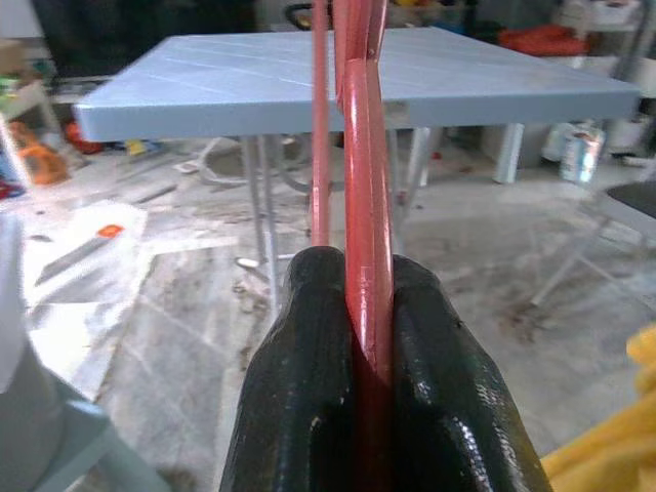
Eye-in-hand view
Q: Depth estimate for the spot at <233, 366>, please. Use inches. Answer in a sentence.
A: Measured from the camera, the spot at <233, 366> is 39.8 inches away.
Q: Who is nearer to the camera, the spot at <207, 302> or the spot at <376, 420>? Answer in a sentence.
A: Between the spot at <207, 302> and the spot at <376, 420>, the one that comes first in depth is the spot at <376, 420>.
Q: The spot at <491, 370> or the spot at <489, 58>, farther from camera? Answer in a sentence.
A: Comparing how far the spot at <491, 370> and the spot at <489, 58> are from the camera, the farther is the spot at <489, 58>.
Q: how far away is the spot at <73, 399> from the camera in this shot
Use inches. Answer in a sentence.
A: The distance from the camera to the spot at <73, 399> is 27.0 inches.
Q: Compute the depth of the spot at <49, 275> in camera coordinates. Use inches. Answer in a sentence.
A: Looking through the camera, the spot at <49, 275> is about 50.1 inches away.
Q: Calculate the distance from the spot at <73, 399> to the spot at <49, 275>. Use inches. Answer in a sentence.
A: In the real scene, the spot at <73, 399> and the spot at <49, 275> are separated by 29.6 inches, point to point.
